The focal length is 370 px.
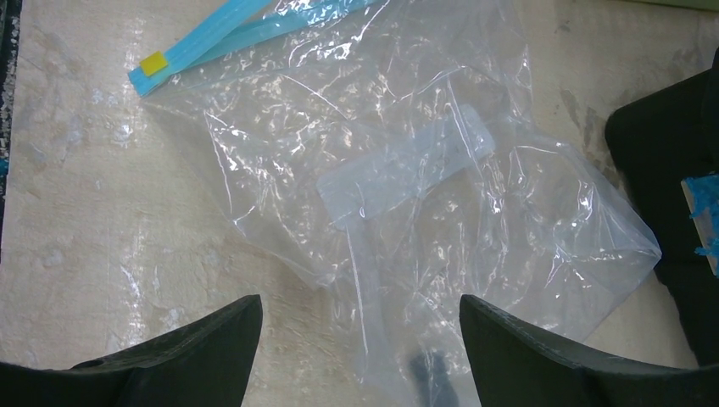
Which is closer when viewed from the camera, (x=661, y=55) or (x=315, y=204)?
(x=315, y=204)

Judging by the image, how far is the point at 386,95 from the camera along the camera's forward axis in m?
0.254

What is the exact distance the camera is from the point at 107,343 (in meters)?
0.201

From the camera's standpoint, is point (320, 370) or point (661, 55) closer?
point (320, 370)

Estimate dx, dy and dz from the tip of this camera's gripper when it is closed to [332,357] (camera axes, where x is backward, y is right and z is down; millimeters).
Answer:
(-85, -19, 58)

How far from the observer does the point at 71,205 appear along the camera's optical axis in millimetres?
202

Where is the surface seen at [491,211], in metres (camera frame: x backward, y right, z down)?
(-0.269, 0.092, 0.002)

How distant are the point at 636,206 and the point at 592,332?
0.112 m

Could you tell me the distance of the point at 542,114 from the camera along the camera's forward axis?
0.945 ft

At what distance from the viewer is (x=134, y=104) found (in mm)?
214

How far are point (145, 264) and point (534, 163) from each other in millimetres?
275

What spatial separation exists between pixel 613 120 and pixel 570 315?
16.0cm

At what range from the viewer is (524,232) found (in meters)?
0.275

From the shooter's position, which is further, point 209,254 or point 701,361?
point 701,361

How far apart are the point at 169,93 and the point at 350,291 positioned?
16.2 cm

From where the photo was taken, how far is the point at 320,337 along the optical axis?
0.230 m

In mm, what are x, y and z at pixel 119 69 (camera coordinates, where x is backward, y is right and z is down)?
(-213, -145, -81)

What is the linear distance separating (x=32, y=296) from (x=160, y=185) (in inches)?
3.38

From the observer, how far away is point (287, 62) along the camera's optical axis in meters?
0.239

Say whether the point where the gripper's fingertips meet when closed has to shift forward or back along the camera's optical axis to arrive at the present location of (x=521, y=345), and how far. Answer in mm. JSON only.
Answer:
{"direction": "back", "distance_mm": 58}

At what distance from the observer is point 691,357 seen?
30.6 centimetres

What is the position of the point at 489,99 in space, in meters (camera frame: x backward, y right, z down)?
(-0.276, 0.093, -0.082)

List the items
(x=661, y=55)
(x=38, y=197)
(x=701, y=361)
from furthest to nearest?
1. (x=661, y=55)
2. (x=701, y=361)
3. (x=38, y=197)

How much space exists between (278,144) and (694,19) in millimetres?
402

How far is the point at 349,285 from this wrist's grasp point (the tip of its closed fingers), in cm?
9.2

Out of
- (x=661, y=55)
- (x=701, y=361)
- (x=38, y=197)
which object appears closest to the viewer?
(x=38, y=197)

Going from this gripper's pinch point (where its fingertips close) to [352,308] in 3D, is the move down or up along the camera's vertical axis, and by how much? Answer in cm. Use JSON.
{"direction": "down", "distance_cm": 2.8}
